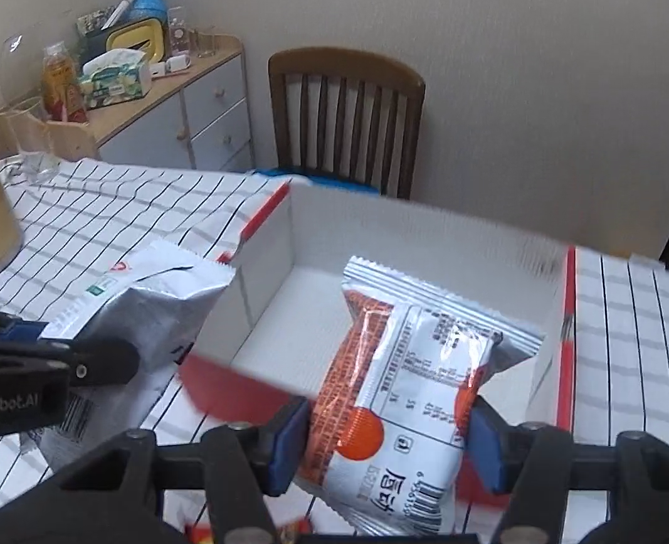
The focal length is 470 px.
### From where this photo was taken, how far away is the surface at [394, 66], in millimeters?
1029 mm.

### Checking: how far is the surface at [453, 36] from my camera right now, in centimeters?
101.0 cm.

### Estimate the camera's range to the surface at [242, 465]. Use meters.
0.079 m.

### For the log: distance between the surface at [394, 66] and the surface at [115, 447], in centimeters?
109.7 cm.

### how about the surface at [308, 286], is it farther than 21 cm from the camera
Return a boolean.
True

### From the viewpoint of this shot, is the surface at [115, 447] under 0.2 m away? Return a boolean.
True

